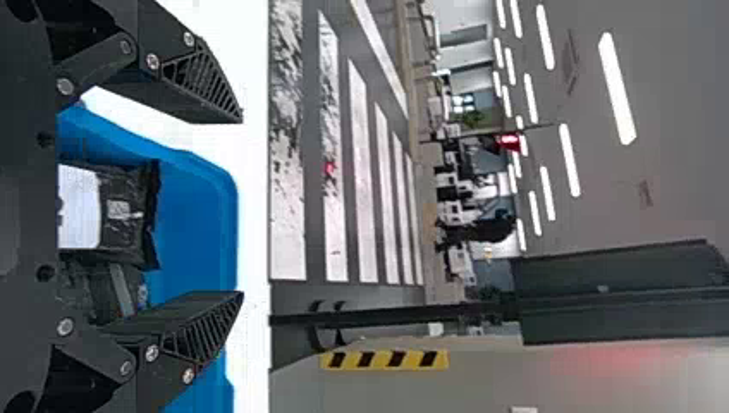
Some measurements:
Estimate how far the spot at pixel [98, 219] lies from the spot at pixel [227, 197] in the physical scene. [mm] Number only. 124
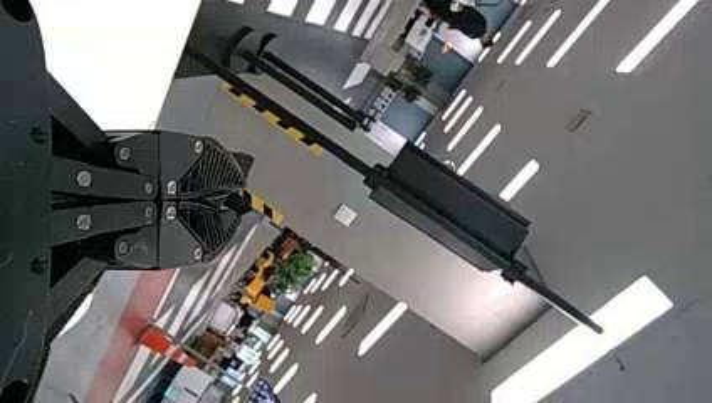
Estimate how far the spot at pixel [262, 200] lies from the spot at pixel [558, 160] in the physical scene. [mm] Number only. 2986
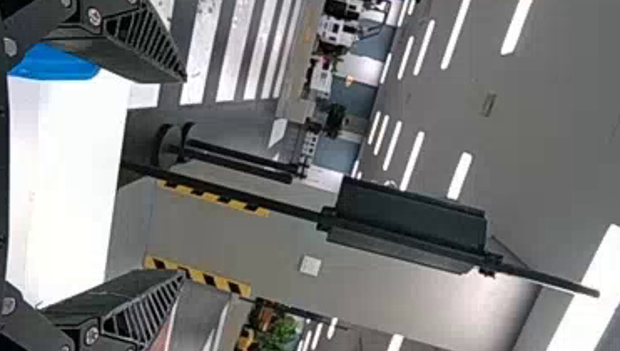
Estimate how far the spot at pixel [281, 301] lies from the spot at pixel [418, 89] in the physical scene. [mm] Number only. 6605
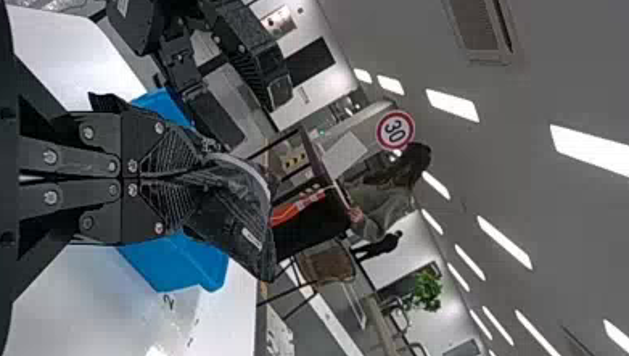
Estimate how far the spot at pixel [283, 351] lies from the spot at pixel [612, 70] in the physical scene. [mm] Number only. 2889
